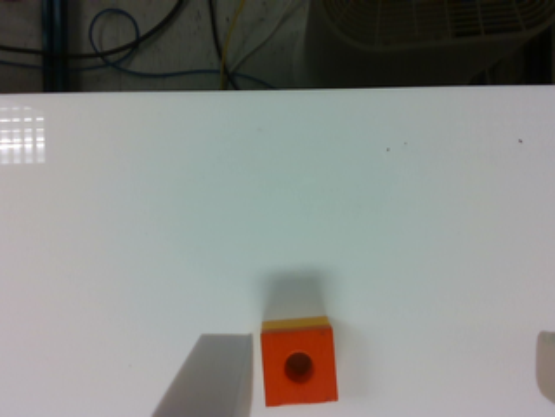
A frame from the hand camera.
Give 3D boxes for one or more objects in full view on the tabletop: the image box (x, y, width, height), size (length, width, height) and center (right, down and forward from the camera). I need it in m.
1. orange block: [260, 316, 78, 91], [0.043, 0.039, 0.027], [0.012, 0.086, 0.306] m

